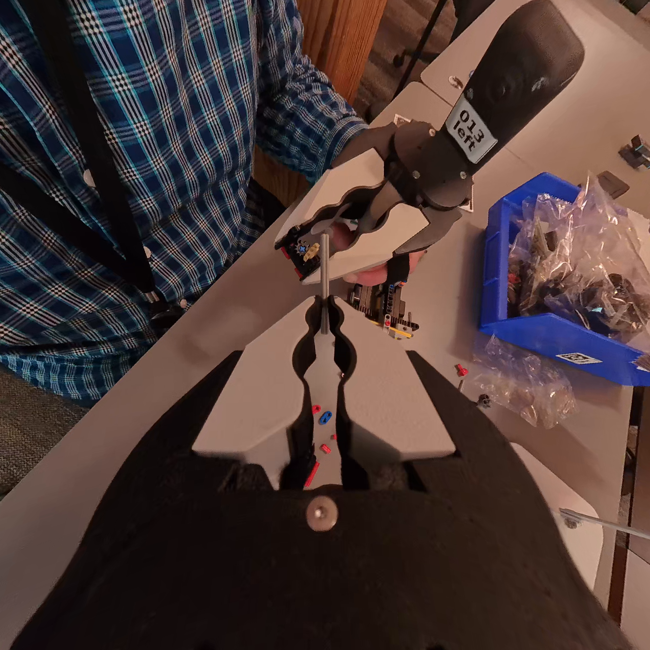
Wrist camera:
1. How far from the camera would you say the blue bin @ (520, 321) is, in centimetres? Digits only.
31.6
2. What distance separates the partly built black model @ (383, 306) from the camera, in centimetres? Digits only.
32.8
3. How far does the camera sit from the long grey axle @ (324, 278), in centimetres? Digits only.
15.0
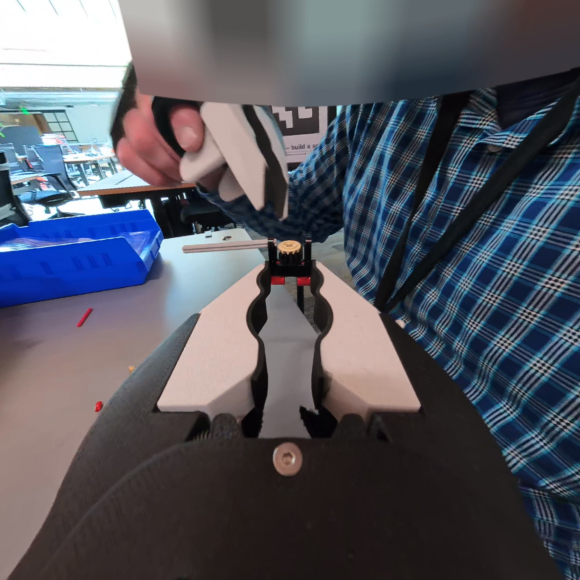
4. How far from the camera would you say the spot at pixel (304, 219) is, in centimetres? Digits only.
42.3
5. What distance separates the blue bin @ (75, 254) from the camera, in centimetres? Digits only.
41.7
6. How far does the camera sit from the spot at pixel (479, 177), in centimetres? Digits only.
17.6
